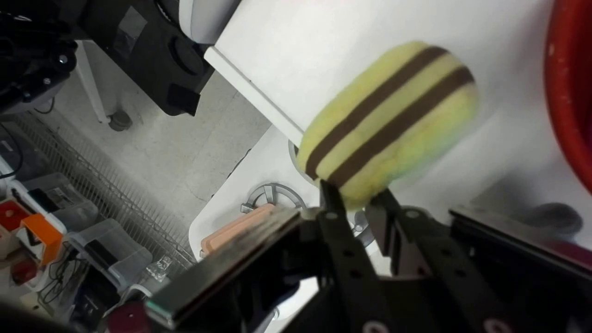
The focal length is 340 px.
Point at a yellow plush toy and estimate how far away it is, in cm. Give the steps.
Location: (391, 121)
Edge pixels: (324, 179), (461, 62)
Apparent size = √((461 − 324)² + (179 − 62)²) = 180 px
True size ≈ 7.0 cm
Depth = focal length × true size / apparent size = 340 × 7.0 / 180 = 13.2 cm
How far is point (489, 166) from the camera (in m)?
0.17
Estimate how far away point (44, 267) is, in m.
1.23
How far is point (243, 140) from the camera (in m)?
1.16
